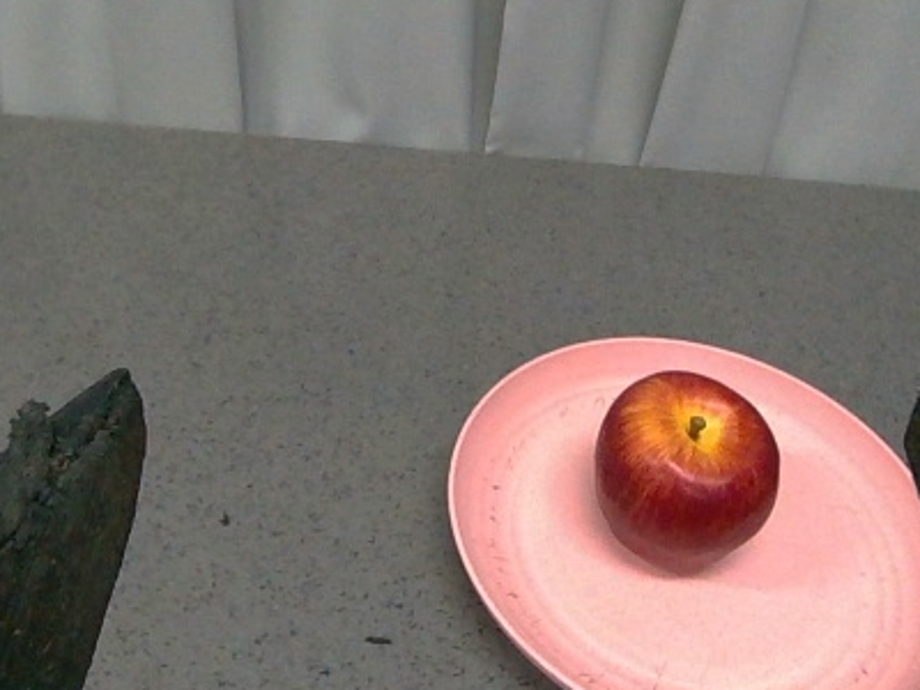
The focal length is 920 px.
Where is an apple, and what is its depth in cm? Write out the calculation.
Position in the image: (688, 458)
Edges: (687, 373), (687, 571)
Size in pixels = 571 - 373 = 198 px
True size: about 8.4 cm
Depth = focal length * true size / size in pixels = 920 * 8.4 / 198 = 39.0 cm
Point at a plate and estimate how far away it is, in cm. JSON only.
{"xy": [810, 638], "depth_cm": 38.8}
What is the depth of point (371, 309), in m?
0.570
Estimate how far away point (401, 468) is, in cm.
46.2
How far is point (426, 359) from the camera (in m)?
0.533
